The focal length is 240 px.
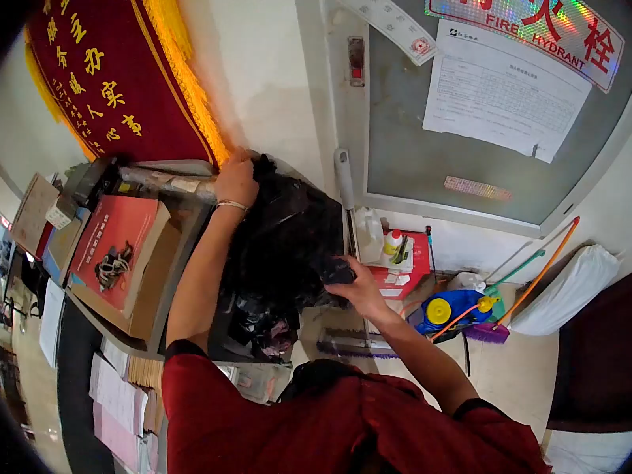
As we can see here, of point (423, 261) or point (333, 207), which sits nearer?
point (333, 207)

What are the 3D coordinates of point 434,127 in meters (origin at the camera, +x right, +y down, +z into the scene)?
(0.208, -0.195, 0.364)

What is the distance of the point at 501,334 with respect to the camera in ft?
3.508

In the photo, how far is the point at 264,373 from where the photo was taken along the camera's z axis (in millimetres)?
1056

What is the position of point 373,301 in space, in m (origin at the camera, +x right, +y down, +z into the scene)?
(0.090, 0.103, 0.370)

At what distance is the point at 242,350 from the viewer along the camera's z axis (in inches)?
32.84

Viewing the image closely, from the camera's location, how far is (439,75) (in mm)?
274

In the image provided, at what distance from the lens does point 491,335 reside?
1.104m

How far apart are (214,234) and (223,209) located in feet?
0.144

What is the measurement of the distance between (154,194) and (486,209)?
77.3 centimetres

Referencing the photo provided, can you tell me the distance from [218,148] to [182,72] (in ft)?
0.523

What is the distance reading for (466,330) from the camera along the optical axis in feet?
3.854

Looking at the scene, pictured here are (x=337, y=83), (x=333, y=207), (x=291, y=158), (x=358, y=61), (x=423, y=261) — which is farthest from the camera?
(x=423, y=261)

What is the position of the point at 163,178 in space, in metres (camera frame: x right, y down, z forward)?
(-0.336, -0.124, 0.444)

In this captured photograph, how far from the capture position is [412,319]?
51.89 inches

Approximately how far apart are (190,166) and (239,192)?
0.189m

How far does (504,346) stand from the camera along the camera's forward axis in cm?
106.7

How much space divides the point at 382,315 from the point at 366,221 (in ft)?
1.669

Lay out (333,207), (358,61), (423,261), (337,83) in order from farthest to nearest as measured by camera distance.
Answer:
1. (423,261)
2. (333,207)
3. (337,83)
4. (358,61)

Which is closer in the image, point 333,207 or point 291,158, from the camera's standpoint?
point 291,158

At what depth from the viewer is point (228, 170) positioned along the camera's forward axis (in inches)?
14.78

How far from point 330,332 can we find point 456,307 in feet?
2.210

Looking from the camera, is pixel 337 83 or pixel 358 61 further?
pixel 337 83
